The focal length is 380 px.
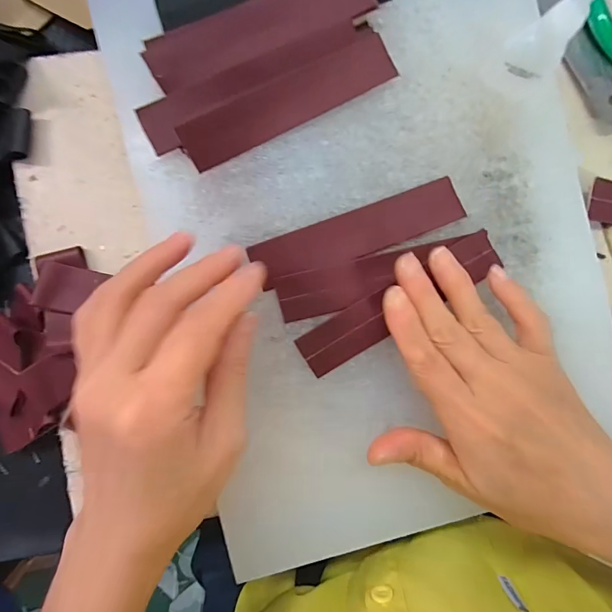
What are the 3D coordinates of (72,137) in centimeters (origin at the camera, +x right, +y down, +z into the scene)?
(-14.4, -10.4, 23.2)

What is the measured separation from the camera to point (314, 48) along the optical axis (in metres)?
0.212

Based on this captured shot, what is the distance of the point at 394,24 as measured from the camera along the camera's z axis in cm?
22.1

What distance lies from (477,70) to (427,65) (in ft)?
0.098

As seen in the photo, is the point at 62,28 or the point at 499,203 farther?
the point at 62,28

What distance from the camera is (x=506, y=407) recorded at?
0.608 ft

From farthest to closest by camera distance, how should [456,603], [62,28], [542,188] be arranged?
1. [62,28]
2. [542,188]
3. [456,603]

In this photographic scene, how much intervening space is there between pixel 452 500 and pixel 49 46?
39.1cm

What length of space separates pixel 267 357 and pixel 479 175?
0.166m

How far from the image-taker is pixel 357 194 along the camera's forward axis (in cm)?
22.0

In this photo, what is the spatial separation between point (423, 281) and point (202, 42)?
7.03 inches

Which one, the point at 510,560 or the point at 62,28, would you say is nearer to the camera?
the point at 510,560

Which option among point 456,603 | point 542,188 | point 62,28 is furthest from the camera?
point 62,28

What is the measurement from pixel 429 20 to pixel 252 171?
138mm

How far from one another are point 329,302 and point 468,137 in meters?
0.129

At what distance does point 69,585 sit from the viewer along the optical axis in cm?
16.9

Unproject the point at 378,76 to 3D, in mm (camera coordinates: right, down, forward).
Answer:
(42, -133, 218)

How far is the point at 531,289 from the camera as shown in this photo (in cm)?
22.5

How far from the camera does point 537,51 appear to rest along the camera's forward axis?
0.623 ft

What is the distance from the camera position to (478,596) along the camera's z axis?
20.4cm

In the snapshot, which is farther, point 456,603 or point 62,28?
point 62,28

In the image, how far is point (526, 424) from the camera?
0.183 m

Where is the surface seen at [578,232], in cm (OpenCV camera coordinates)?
(16.5, -4.4, 22.8)
